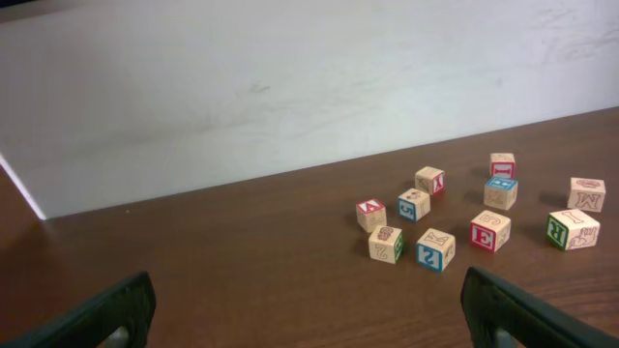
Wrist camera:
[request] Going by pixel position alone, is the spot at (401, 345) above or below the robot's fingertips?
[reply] below
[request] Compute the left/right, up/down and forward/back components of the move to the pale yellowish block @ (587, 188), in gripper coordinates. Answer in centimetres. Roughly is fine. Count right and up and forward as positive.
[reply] [33, -11, 26]
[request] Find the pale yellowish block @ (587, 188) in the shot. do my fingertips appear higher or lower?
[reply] lower
